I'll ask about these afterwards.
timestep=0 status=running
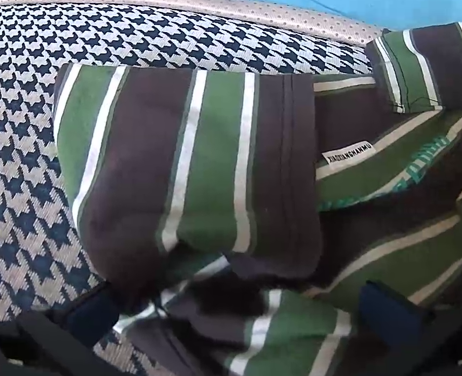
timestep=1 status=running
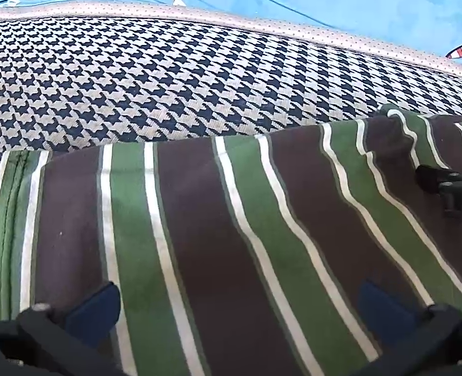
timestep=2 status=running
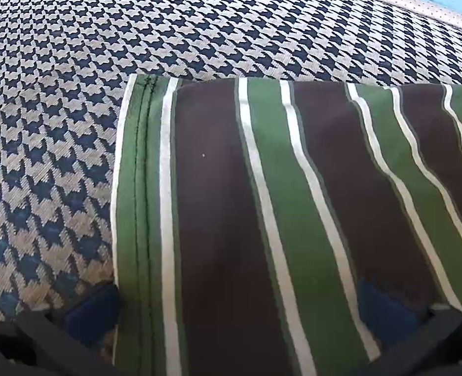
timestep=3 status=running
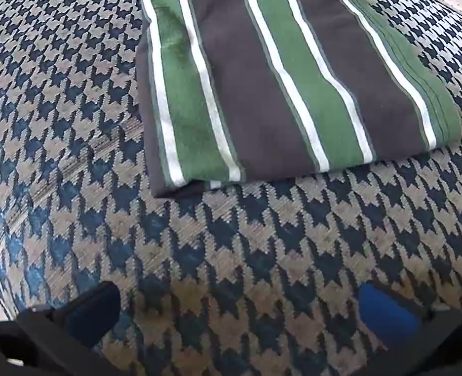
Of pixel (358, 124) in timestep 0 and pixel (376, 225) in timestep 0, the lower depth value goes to pixel (376, 225) in timestep 0.
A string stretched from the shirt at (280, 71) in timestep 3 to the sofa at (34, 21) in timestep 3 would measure 24.6 centimeters.
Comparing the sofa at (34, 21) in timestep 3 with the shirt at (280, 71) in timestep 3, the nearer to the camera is the shirt.
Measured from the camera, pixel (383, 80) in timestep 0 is 24.8 centimeters away.
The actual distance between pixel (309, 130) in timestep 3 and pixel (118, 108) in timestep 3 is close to 11.8 centimeters.
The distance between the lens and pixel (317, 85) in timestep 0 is 23.0 centimeters.
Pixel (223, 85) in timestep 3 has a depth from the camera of 22.0 centimeters.
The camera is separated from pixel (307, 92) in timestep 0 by 20.9 centimeters.
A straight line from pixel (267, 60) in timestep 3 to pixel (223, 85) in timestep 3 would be 3.4 centimeters long.
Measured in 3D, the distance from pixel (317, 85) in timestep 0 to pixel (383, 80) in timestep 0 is 6.0 centimeters.
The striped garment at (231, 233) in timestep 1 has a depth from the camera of 20.2 centimeters.
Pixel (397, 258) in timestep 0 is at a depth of 16.8 centimeters.
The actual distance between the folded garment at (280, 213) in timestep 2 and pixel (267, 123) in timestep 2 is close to 6.8 centimeters.
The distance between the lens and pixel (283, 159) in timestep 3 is 19.0 centimeters.
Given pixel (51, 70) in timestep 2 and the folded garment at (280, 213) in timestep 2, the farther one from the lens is pixel (51, 70) in timestep 2.
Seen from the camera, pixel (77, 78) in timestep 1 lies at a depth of 33.6 centimeters.
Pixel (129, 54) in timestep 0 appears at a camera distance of 28.6 centimeters.
